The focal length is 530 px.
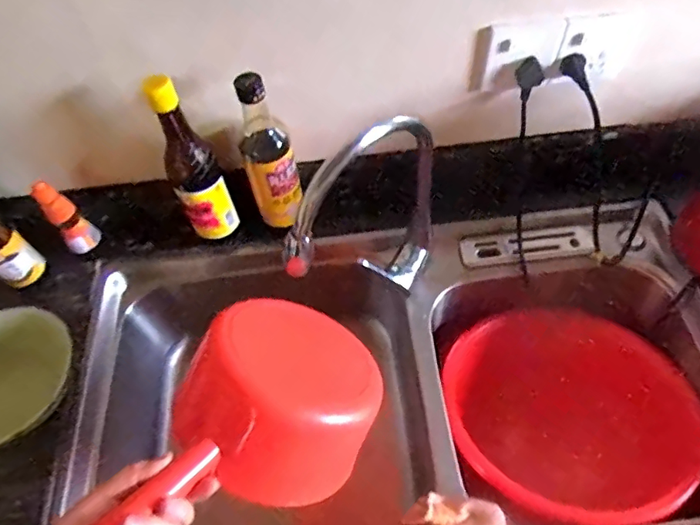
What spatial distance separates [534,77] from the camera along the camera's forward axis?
635 mm

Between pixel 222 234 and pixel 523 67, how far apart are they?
447mm

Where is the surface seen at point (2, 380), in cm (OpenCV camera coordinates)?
(-39.4, 13.4, 60.2)

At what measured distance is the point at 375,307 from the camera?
0.795m

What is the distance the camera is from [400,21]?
0.593 m

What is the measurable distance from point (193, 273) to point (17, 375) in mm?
258

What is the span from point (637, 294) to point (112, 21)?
31.58 inches

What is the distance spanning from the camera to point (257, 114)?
628 mm

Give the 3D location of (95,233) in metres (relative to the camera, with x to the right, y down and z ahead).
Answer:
(-0.352, -0.041, 0.729)

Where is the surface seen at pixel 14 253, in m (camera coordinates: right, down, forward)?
(-0.429, -0.012, 0.673)

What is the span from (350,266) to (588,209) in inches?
13.64

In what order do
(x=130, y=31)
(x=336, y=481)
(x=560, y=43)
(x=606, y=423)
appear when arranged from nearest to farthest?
(x=336, y=481) → (x=560, y=43) → (x=606, y=423) → (x=130, y=31)

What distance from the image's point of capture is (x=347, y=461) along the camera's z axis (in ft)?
1.726

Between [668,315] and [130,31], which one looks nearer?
[668,315]

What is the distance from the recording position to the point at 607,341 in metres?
0.725

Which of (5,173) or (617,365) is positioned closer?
(617,365)

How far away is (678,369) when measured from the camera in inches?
26.86

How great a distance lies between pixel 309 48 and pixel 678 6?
0.436m

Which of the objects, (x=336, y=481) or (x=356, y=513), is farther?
(x=356, y=513)

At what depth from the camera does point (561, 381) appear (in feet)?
2.386

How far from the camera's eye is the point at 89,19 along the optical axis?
0.664 meters

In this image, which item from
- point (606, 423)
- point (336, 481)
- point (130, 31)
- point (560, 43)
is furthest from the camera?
point (130, 31)

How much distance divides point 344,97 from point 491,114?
0.196 meters
